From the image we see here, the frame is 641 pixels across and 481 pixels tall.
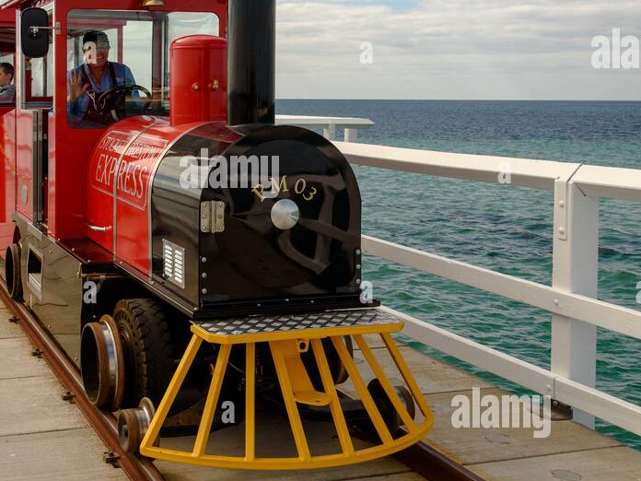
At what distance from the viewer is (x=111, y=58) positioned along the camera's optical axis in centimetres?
570

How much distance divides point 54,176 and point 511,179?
2.78 meters

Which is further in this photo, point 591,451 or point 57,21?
point 57,21

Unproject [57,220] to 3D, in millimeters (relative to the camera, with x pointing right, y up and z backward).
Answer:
(-1657, 124, -5671)

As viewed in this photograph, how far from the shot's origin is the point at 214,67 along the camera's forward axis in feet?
15.7

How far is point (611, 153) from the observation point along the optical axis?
65346mm

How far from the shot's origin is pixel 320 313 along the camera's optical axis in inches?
163

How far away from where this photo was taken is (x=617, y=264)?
61.3 feet

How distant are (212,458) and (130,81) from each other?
289cm

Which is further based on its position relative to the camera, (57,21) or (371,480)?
(57,21)

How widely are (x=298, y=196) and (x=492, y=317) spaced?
9.30m

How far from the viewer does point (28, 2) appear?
6103mm

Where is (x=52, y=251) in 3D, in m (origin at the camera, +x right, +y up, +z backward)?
(-1.69, -0.07, -5.66)

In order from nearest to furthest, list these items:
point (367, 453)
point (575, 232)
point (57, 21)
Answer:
1. point (367, 453)
2. point (575, 232)
3. point (57, 21)

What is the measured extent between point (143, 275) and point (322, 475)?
1341 millimetres

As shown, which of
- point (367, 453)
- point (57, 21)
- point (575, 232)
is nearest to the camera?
point (367, 453)

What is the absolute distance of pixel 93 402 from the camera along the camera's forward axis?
4.65 metres

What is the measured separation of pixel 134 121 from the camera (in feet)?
17.6

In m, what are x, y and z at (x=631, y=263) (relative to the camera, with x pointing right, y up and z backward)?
(6.05, -0.45, -18.73)

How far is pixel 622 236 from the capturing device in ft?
73.9

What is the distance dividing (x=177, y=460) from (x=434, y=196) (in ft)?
87.5

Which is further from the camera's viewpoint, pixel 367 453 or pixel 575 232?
pixel 575 232

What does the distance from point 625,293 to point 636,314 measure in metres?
12.9
